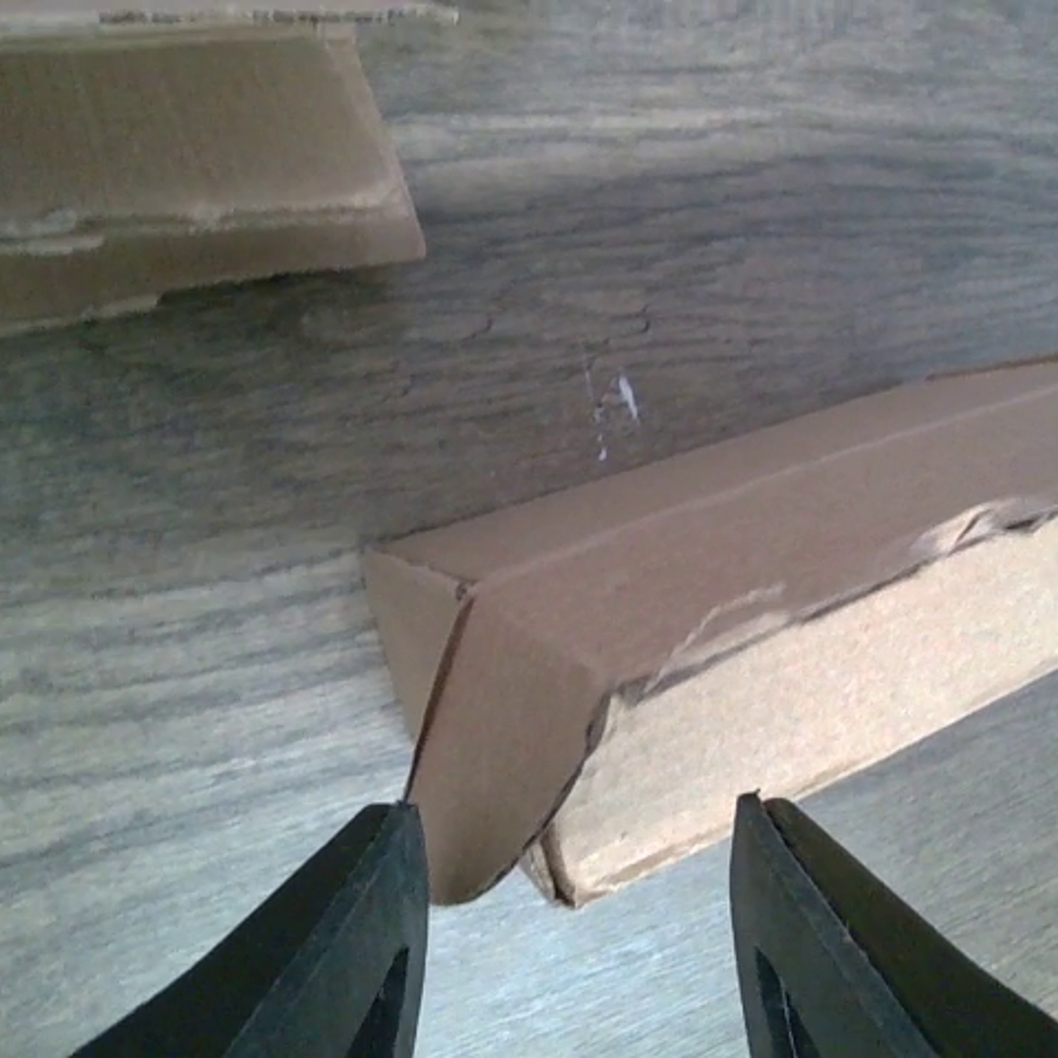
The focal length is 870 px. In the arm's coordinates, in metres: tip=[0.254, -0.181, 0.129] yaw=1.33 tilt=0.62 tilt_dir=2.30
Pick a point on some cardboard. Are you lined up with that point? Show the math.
Cardboard: at (622, 651)
Where the gripper would land if lowered straight down: (392, 712)
Offset right in the image: about 0.000 m
Offset up in the image: about 0.023 m
Image right, in the arm's axes = (cos(yaw), sin(yaw)) = (cos(1.33), sin(1.33)) = (0.238, 0.971)
Image up, in the arm's axes = (-sin(yaw), cos(yaw)) = (-0.971, 0.238)
Move = offset right * image right + offset up * image up = 0.000 * (0.238, 0.971) + 0.023 * (-0.971, 0.238) = (-0.022, 0.005) m
Target = tip + move = (0.254, -0.181) + (-0.022, 0.005) = (0.232, -0.176) m
Distance to move = sqrt((-0.022)^2 + 0.005^2) = 0.023 m
Lined up (within 0.02 m)? 0.023 >= 0.02, so no
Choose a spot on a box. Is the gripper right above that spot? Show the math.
Box: at (78, 159)
Where the gripper would land if lowered straight down: (392, 712)
Offset right in the image: about -0.064 m
Offset up in the image: about 0.109 m
Image right, in the arm's axes = (cos(yaw), sin(yaw)) = (cos(1.33), sin(1.33)) = (0.238, 0.971)
Image up, in the arm's axes = (-sin(yaw), cos(yaw)) = (-0.971, 0.238)
Move = offset right * image right + offset up * image up = -0.064 * (0.238, 0.971) + 0.109 * (-0.971, 0.238) = (-0.121, -0.036) m
Target = tip + move = (0.254, -0.181) + (-0.121, -0.036) = (0.133, -0.217) m
Distance to move = sqrt((-0.121)^2 + (-0.036)^2) = 0.126 m
Lined up (within 0.02 m)? 0.126 >= 0.02, so no
